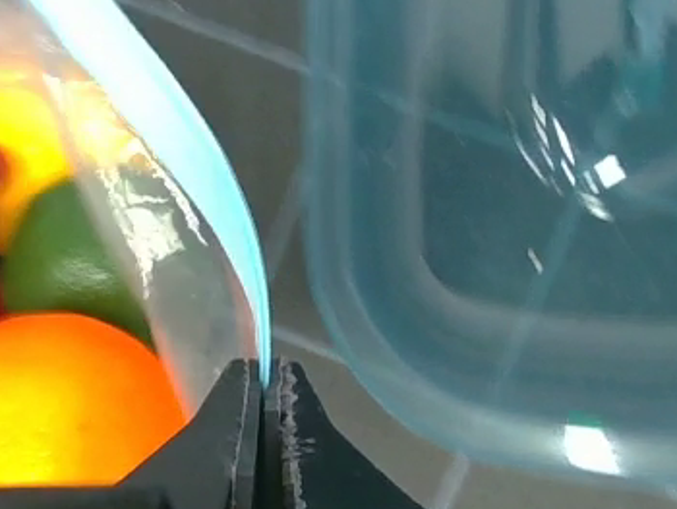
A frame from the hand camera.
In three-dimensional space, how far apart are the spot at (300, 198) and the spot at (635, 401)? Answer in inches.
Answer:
6.5 inches
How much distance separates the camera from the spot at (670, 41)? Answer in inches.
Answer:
12.6 inches
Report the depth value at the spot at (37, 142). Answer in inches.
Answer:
8.8 inches
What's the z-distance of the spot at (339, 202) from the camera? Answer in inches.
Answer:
12.8 inches
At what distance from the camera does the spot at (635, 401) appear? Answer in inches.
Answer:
12.9 inches
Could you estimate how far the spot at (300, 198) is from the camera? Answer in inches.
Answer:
12.8 inches
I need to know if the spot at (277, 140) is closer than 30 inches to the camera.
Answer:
yes
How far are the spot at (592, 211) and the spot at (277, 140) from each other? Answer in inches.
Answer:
5.3 inches
